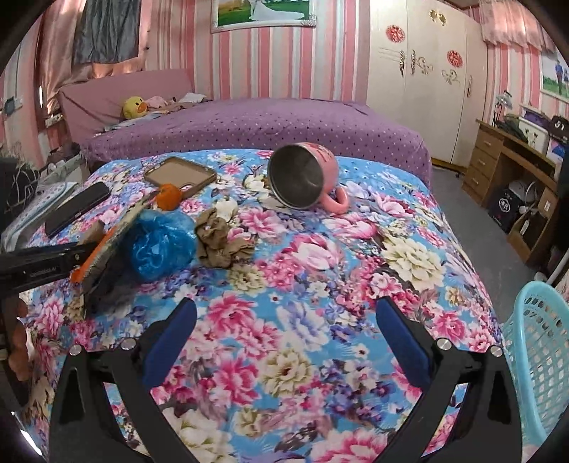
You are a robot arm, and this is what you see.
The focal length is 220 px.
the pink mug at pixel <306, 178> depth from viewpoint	0.262 m
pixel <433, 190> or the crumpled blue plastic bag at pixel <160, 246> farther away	pixel <433, 190>
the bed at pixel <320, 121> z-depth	0.844 m
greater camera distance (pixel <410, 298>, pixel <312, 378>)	pixel <410, 298>
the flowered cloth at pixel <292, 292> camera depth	0.167 m
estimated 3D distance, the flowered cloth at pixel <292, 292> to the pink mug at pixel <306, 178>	0.149 m
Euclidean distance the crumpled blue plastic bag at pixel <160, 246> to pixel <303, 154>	0.179 m
